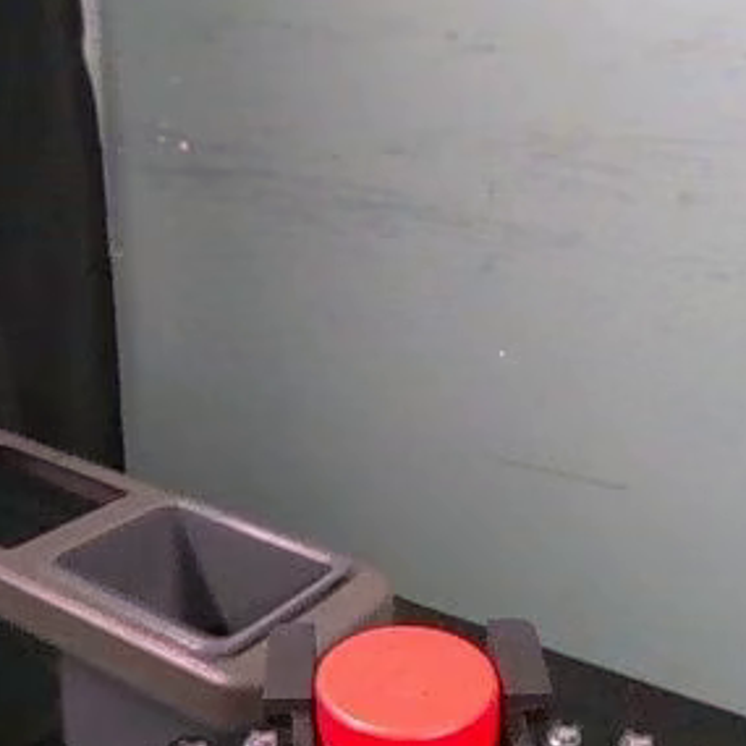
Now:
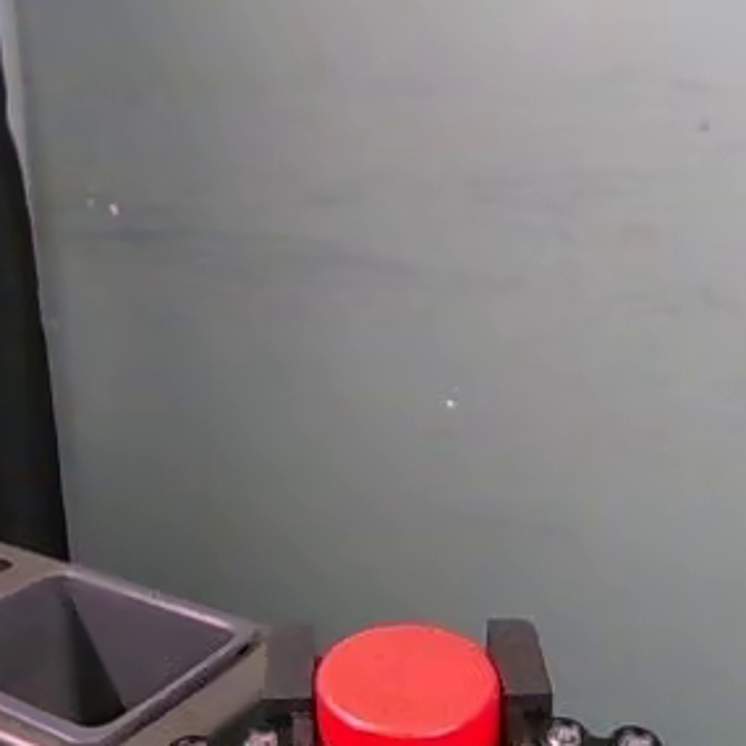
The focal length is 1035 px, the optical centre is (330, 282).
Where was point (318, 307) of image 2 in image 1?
[379, 252]
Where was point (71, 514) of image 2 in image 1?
[129, 435]
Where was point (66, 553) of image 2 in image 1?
[129, 472]
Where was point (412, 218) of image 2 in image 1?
[476, 171]
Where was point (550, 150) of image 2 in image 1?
[617, 113]
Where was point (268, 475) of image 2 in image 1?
[321, 409]
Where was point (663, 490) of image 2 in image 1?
[704, 448]
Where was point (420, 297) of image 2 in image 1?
[479, 248]
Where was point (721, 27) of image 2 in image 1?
out of view
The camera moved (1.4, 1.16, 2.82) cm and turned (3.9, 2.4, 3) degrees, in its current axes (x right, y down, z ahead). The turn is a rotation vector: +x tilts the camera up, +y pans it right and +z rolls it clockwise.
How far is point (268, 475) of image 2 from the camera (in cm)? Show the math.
In image 1: (321, 409)
Lens distortion: small
With the camera's turn undone = (321, 409) rotated by (-3.9, -2.4, -3) degrees = (286, 483)
Parallax in x = 286 − 268 = 18 px
Pixels from centre = 286 − 330 = -44 px
Depth = (focal length × move right − pixels from centre × move ahead) / parallax = (1035 × 1.4 − (-44) × 2.82) / 18 = (1449 − (-124.08)) / 18 = 1573.08 / 18 = 87.4 cm
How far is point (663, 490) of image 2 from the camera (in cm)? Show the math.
In image 1: (704, 448)
Lens distortion: small
With the camera's turn undone = (704, 448) rotated by (-3.9, -2.4, -3) degrees = (670, 499)
Parallax in y = 499 − 490 = 9 px, too small to triangulate
Depth ≈ 71.7 cm
